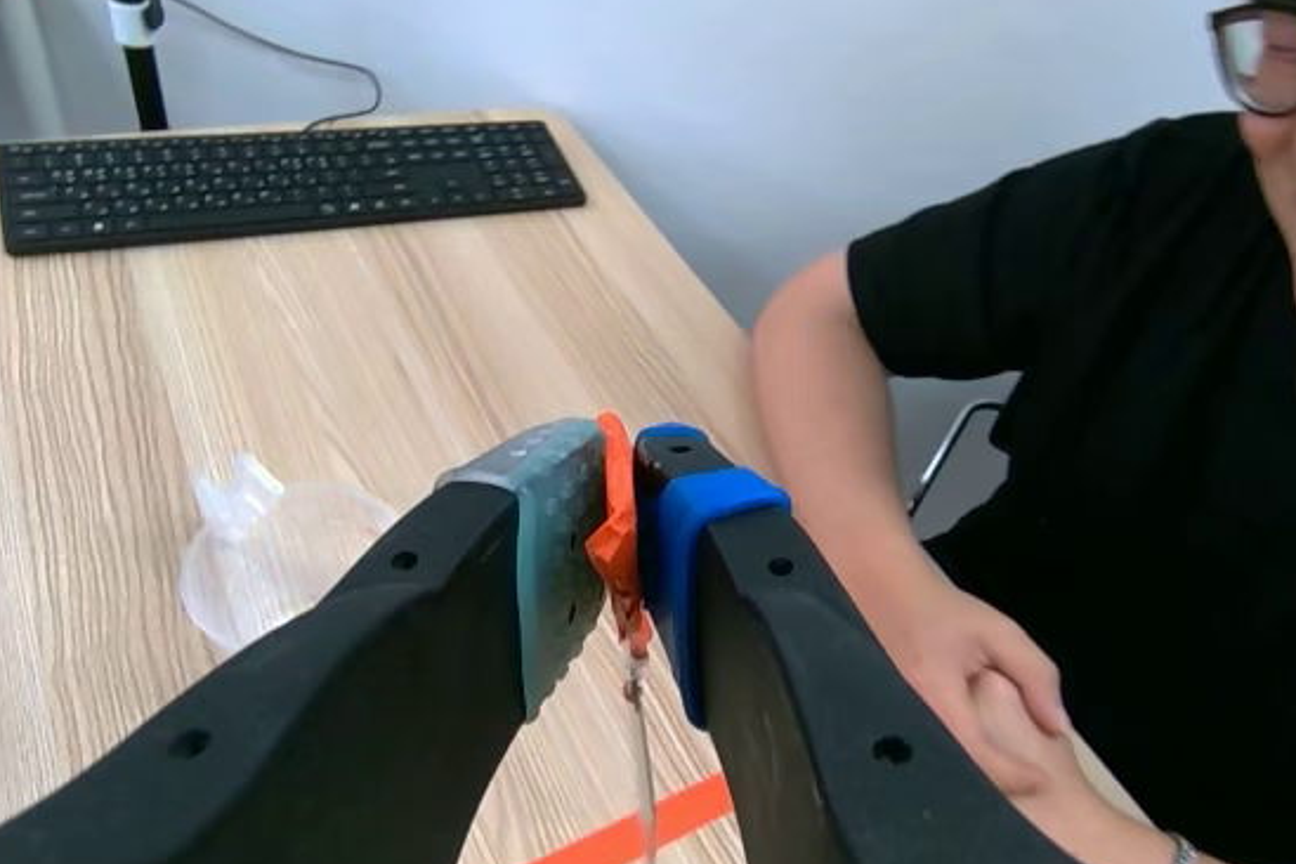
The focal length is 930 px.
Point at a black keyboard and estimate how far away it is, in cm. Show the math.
Pixel: (180, 187)
Edges: (0, 200), (568, 168)
Size in pixels = sqrt((568 - 0)^2 + (200 - 168)^2) = 569 px
Physical size ≈ 41.0 cm
Distance = focal length * physical size / size in pixels = 930 * 41.0 / 569 = 67.0 cm
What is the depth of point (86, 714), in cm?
42.0
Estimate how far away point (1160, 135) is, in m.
0.548
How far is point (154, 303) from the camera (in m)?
0.606
